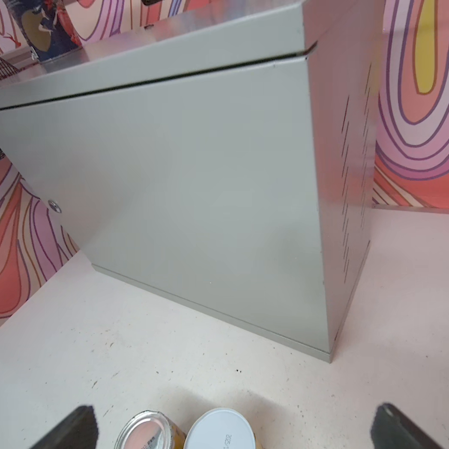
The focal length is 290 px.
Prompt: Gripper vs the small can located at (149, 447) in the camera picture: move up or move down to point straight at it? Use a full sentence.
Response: Head down to aim at the small can located at (149, 447).

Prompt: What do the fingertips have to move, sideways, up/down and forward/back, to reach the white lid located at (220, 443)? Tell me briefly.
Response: 0.010 m to the left, 0.199 m down and 0.117 m forward.

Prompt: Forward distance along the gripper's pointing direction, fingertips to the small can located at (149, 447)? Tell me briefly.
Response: About 0.118 m.

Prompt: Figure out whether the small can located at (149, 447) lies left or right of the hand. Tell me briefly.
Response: My answer: left.

